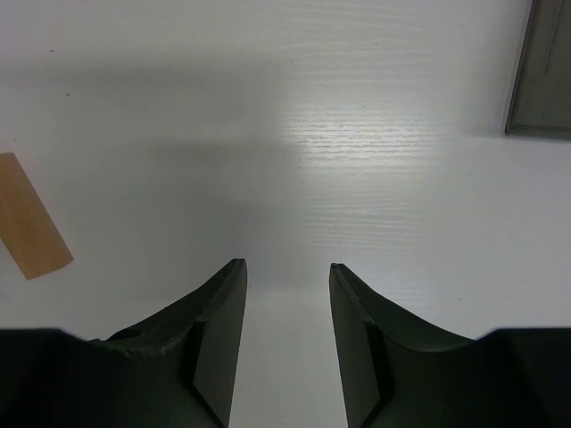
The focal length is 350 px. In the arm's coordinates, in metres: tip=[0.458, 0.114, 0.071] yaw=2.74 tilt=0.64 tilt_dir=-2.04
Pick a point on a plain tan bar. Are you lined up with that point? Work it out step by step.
Plain tan bar: pixel (32, 240)
Where the gripper would land if lowered vertically: (279, 223)
Error right in the image ≈ -0.151 m
Error up in the image ≈ -0.005 m
Image right, in the arm's axes = (cos(yaw), sin(yaw)) = (cos(2.74), sin(2.74)) = (-0.920, 0.391)
Image up, in the arm's axes = (-sin(yaw), cos(yaw)) = (-0.391, -0.920)
Move = error right × image right + error up × image up = -0.151 × (-0.920, 0.391) + (-0.005) × (-0.391, -0.920) = (0.141, -0.054) m
New position = tip + move = (0.458, 0.114) + (0.141, -0.054) = (0.599, 0.060) m
Length of the move = √(0.141² + (-0.054)²) = 0.151 m
Lined up (within 0.02 m)? 0.151 ≥ 0.02, so no
